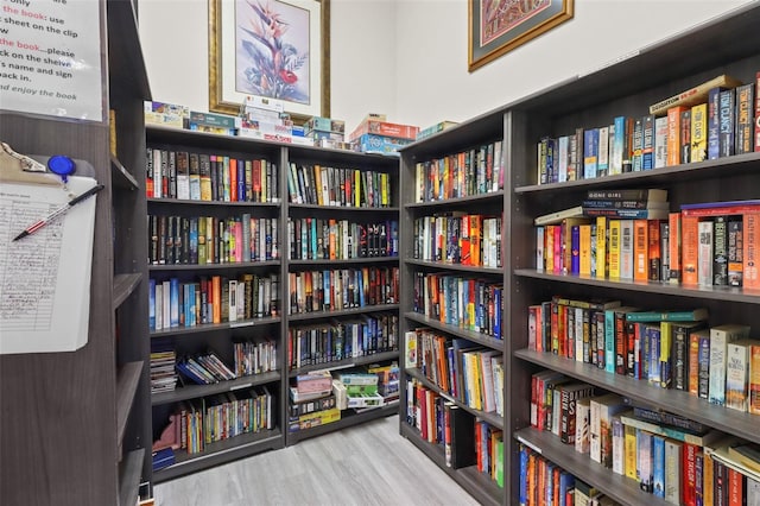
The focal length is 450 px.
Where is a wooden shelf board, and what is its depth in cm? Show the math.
Location: (210, 203)
Opposite edges: (147, 201), (280, 204)
Apparent size = √((280 − 147)² + (204 − 201)²) = 133 px
Actual size ≈ 63.0 cm
Depth = focal length × actual size / apparent size = 450 × 63.0 / 133 = 213.2 cm
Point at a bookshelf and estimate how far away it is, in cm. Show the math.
Location: (460, 272)
Opposite edges: (449, 475), (453, 130)
Apparent size = √((453 − 449)² + (475 − 130)²) = 345 px
Actual size ≈ 176.2 cm
Depth = focal length × actual size / apparent size = 450 × 176.2 / 345 = 229.8 cm
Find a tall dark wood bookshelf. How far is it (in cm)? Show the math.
Location: (278, 267)
Opposite edges: (239, 456), (278, 143)
Apparent size = √((278 − 239)² + (456 − 143)²) = 315 px
Actual size ≈ 170.2 cm
Depth = focal length × actual size / apparent size = 450 × 170.2 / 315 = 243.1 cm
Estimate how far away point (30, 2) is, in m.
1.03
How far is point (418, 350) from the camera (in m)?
2.48
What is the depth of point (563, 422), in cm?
172.7
